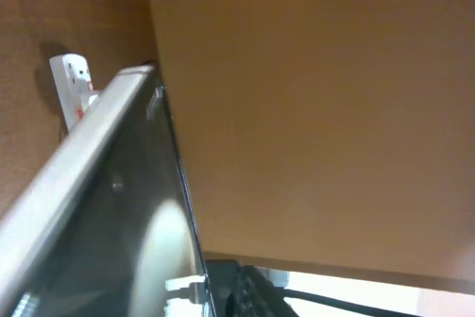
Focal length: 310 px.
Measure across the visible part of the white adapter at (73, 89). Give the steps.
Physical span ≈ 5.4 cm
Opposite edges: (59, 94), (91, 85)
Apparent span = √((91 - 59)² + (94 - 85)²) = 33 px
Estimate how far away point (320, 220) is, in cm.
81.2
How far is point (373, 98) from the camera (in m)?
0.674
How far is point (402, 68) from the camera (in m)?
0.637
